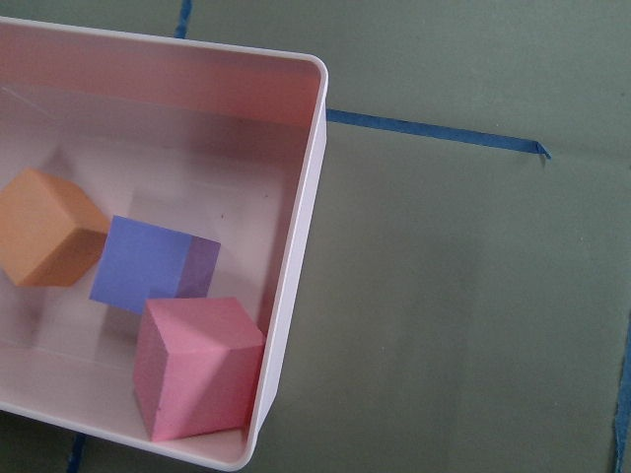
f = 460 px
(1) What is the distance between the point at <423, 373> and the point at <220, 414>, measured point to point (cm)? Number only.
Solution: 15.5
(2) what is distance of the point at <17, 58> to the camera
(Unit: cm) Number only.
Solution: 35.8
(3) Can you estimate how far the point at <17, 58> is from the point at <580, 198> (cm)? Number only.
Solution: 45.0
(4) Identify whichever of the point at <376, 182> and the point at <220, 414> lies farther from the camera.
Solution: point at <376, 182>
